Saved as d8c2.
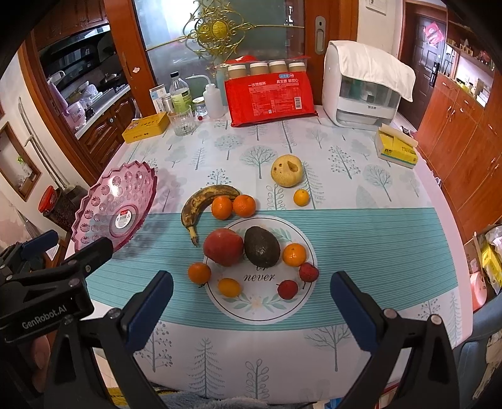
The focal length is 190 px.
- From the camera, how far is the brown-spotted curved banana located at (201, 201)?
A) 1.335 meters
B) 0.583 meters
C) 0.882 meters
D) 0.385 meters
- D
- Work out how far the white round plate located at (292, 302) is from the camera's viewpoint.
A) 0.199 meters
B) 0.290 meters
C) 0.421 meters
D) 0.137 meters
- B
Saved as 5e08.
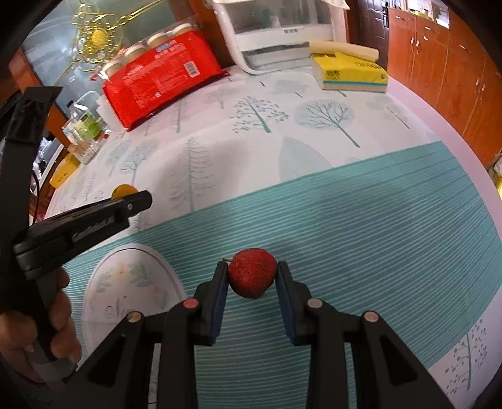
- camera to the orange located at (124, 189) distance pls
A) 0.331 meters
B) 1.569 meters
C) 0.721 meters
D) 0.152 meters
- D
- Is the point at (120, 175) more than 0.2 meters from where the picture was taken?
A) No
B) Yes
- B
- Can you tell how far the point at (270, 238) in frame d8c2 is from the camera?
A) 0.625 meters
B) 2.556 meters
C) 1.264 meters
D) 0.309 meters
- D
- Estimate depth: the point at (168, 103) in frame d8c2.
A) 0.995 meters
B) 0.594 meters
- B
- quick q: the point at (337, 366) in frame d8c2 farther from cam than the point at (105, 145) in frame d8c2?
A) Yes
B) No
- B
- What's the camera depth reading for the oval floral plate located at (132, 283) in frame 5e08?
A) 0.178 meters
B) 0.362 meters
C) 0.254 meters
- A
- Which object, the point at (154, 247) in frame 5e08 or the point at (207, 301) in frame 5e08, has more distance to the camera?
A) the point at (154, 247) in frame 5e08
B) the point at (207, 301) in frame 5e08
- A
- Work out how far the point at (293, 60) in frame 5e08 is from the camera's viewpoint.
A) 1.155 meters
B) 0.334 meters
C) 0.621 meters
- B
